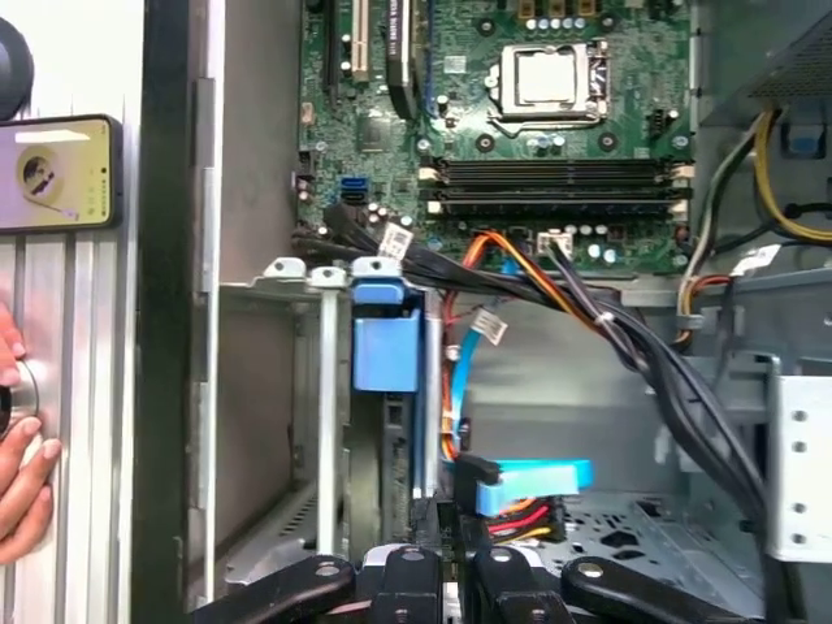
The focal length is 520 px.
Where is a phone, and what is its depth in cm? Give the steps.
Position in the image: (61, 161)
Opposite edges: (61, 118), (61, 229)
Apparent span = 229 - 118 = 111 px
True span ≈ 7.7 cm
Distance from the camera = focal length * true span / apparent span = 520 * 7.7 / 111 = 36.1 cm
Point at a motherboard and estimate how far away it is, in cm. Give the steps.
Position in the image: (529, 120)
Opposite edges: (299, 137), (692, 137)
Apparent span = 692 - 299 = 393 px
True span ≈ 24.5 cm
Distance from the camera = focal length * true span / apparent span = 520 * 24.5 / 393 = 32.4 cm
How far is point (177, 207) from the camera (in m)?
0.175
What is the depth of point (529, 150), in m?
0.319
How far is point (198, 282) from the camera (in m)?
0.179
